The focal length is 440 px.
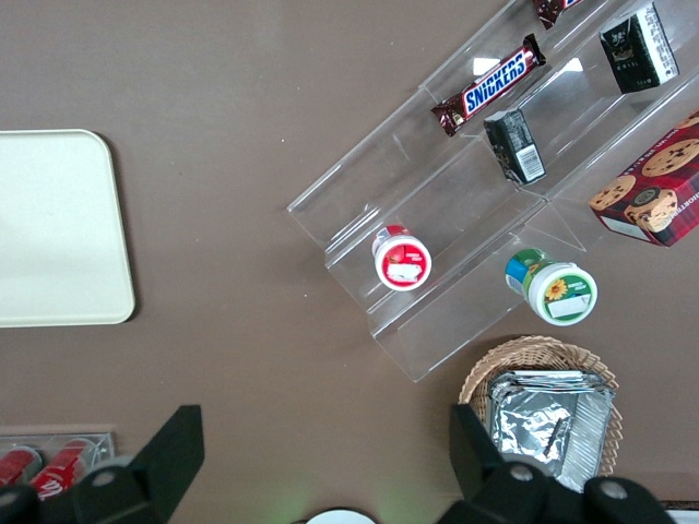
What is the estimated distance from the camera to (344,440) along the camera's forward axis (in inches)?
26.26

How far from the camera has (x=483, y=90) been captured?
0.463 metres

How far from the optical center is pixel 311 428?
660mm

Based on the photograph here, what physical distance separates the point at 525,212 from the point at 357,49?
287 millimetres

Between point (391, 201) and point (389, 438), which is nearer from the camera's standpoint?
point (391, 201)

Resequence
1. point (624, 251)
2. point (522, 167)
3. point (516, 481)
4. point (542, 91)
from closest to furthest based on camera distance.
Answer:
point (516, 481)
point (522, 167)
point (542, 91)
point (624, 251)

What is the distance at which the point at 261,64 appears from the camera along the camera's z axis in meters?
0.525

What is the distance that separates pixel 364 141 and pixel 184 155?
22.9 centimetres

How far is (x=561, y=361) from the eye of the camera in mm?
617

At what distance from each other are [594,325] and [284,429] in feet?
1.582

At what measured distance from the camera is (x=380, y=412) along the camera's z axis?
655 mm

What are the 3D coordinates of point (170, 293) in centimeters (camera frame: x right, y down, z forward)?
(-25.6, 4.8, 60.1)

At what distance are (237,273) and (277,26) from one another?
31.3cm

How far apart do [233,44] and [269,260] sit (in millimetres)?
269

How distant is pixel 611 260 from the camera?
603mm

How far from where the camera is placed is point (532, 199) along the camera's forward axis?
55.3 cm

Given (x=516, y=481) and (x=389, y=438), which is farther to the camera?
(x=389, y=438)

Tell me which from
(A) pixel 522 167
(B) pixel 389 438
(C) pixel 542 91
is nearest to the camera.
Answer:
(A) pixel 522 167

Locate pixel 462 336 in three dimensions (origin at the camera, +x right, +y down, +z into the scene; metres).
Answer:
(0.133, 0.098, 0.542)

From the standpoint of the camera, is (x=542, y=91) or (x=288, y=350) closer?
(x=542, y=91)

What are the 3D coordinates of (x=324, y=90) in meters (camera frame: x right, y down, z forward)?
(-0.039, -0.208, 0.535)

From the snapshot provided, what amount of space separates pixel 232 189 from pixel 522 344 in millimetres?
453

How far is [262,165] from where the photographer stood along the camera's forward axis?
55.8cm
